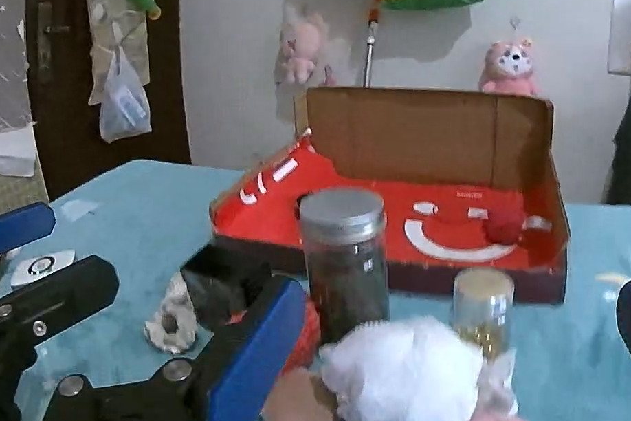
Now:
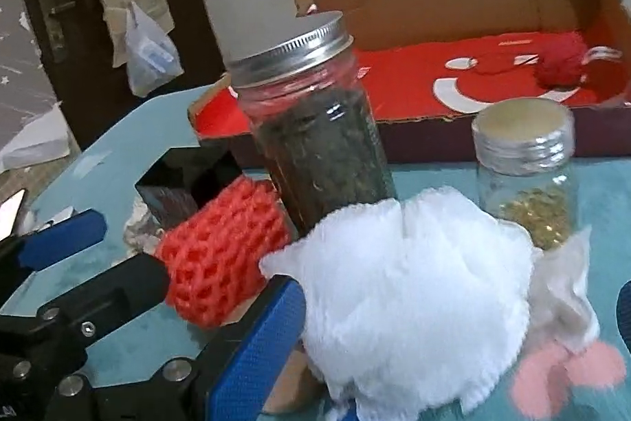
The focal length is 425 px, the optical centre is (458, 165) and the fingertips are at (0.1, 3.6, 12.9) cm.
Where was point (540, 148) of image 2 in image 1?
[493, 302]
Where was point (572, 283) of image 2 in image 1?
[503, 380]
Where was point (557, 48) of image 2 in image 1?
[503, 210]
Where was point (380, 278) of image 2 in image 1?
[403, 367]
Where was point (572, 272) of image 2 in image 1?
[503, 374]
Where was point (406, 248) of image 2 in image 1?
[416, 352]
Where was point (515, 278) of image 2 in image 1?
[472, 375]
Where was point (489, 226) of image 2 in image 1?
[461, 345]
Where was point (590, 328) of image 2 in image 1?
[512, 407]
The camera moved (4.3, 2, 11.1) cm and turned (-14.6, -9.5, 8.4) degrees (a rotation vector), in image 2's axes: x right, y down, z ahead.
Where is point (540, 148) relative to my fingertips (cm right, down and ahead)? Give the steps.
In image 1: (493, 302)
Lens distortion: small
With the camera's turn undone = (493, 302) rotated by (14.6, 9.5, -8.4) degrees = (574, 180)
Shift in x = 574 - 540 = 34 px
Pixels from centre = 574 - 458 = 116 px
Depth = (focal length × move right - pixels from centre × move ahead) / shift = (425 × 4.3 - 116 × 11.1) / 34 = (1827.5 - 1287.6) / 34 = 539.9 / 34 = 15.9 cm
Right of the camera = (x - centre x) × depth / focal length = (540 - 458) × 15.9 / 425 = 3.1 cm
Down from the camera = (y - centre y) × depth / focal length = (148 - 165) × 15.9 / 425 = -0.6 cm
From the fingertips = (right, down, depth) - fingertips = (3.1, -0.6, 15.9) - (0.1, 3.6, 12.9) = (3.0, -4.2, 3.0) cm
Between the fingers? no
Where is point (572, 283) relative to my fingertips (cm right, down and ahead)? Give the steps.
In image 1: (503, 380)
Lens distortion: too large to triangulate
Depth ≈ 16.0 cm
Right of the camera ≈ 4.5 cm
Down from the camera ≈ 4.7 cm
From the fingertips = (right, down, depth) - fingertips = (4.5, 4.7, 16.0) - (0.1, 3.6, 12.9) = (4.4, 1.1, 3.1) cm
Between the fingers? no
